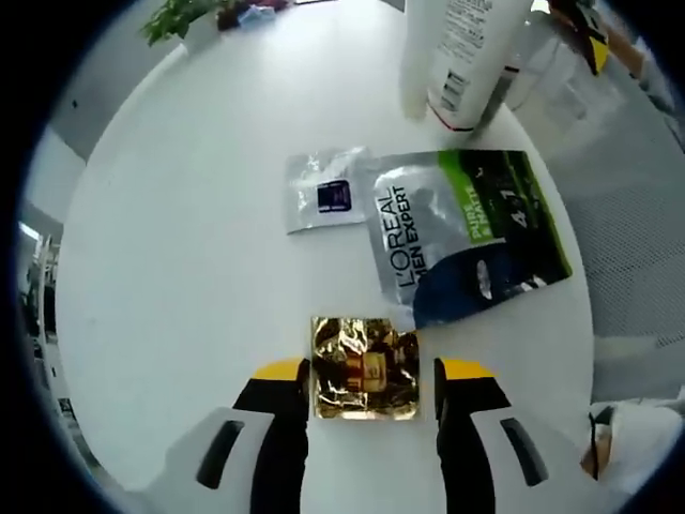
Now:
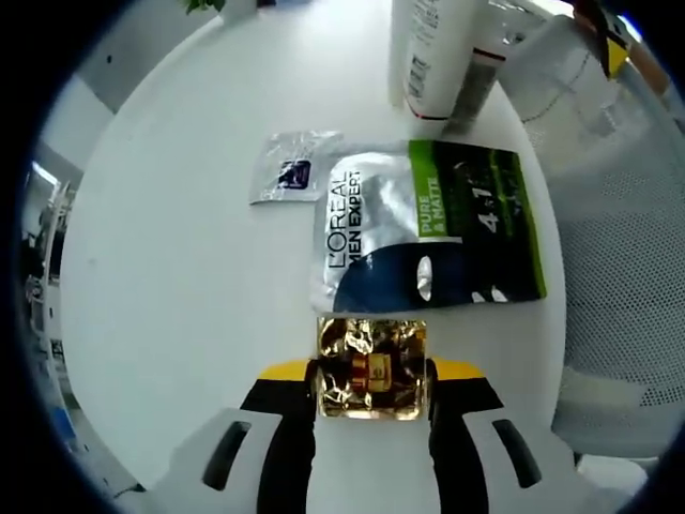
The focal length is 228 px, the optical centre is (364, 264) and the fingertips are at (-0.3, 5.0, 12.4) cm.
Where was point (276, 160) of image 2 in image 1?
[308, 183]
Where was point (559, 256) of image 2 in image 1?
[573, 237]
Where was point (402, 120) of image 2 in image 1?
[422, 131]
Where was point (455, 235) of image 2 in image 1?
[499, 236]
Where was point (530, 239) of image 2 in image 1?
[550, 227]
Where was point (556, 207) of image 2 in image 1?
[560, 192]
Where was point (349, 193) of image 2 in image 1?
[399, 209]
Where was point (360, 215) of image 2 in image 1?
[415, 231]
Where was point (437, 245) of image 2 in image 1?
[487, 248]
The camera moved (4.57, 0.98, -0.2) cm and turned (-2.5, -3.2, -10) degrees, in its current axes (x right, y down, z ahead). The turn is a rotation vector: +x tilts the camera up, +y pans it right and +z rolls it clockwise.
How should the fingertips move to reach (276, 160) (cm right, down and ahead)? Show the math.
In image 1: (308, 183)
Lens distortion: too large to triangulate
Depth ≈ 14.9 cm
Right of the camera ≈ -6.6 cm
Down from the camera ≈ -7.8 cm
From the fingertips = (right, down, depth) - fingertips = (-6.6, -7.8, 14.9) - (-0.3, 5.0, 12.4) = (-6.3, -12.8, 2.5) cm
Is that point where the fingertips would close? no
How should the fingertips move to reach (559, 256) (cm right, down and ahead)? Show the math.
In image 1: (573, 237)
Lens distortion: too large to triangulate
Depth ≈ 13.0 cm
Right of the camera ≈ 15.3 cm
Down from the camera ≈ -0.6 cm
From the fingertips = (right, down, depth) - fingertips = (15.3, -0.6, 13.0) - (-0.3, 5.0, 12.4) = (15.6, -5.6, 0.6) cm
Is that point where the fingertips would close? no
